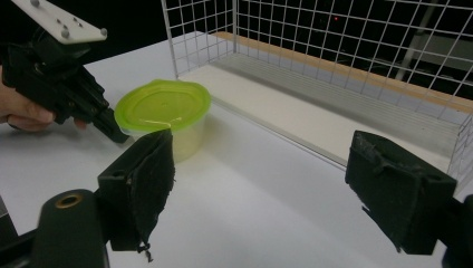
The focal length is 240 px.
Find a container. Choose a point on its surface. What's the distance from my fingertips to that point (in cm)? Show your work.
Where the fingertips would meet: at (255, 147), depth ≈ 11.2 cm
Container: at (167, 104), depth ≈ 29.1 cm
Ahead = object depth - fingertip depth = 29.1 - 11.2 = 17.9 cm
Right of the fingertips ≈ -9.1 cm
Down from the fingertips ≈ -4.2 cm
Distance = √(ahead² + right² + down²) = √(17.9² + (-9.1)² + (-4.2)²) = 20.5 cm
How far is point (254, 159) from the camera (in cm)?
29.0
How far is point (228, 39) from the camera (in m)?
0.60
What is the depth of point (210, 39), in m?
0.60
